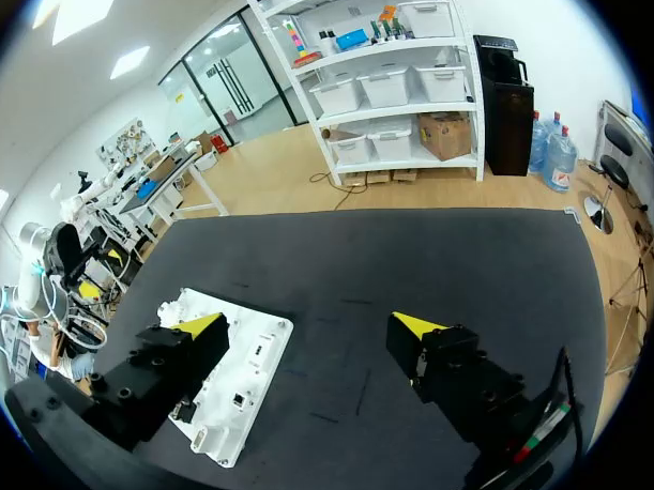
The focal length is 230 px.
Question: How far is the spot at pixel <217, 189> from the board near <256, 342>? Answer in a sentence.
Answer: The real-world distance between the spot at pixel <217, 189> and the board near <256, 342> is approximately 2.62 m.

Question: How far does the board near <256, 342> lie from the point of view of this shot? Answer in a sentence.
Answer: Measured from the camera, the board near <256, 342> is 0.27 m away.

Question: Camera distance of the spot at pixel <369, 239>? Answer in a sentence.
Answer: The range from the camera to the spot at pixel <369, 239> is 0.36 m.

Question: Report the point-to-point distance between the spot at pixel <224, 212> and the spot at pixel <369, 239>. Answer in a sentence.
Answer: The segment joining the spot at pixel <224, 212> and the spot at pixel <369, 239> has a length of 1.82 m.

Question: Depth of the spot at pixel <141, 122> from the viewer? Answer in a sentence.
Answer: The camera is separated from the spot at pixel <141, 122> by 2.24 m.

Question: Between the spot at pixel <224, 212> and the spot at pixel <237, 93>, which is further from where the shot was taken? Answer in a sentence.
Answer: Between the spot at pixel <237, 93> and the spot at pixel <224, 212>, the more distant from the lens is the spot at pixel <237, 93>.

